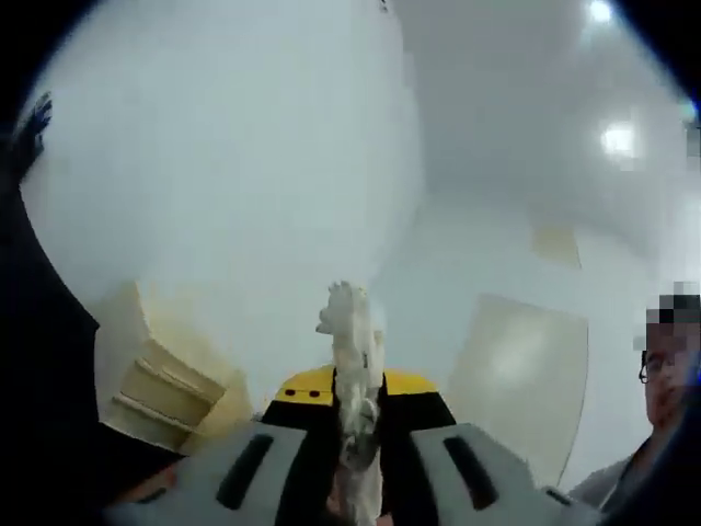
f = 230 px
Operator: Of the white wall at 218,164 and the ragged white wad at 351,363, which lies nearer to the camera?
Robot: the ragged white wad
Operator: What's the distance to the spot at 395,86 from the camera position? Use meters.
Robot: 0.918 m
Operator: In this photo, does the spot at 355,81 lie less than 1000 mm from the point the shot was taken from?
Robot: yes
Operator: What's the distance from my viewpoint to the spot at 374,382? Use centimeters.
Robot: 8.5 cm
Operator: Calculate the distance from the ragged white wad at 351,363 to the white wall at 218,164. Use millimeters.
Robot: 500 mm
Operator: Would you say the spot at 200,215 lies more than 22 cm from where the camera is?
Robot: yes
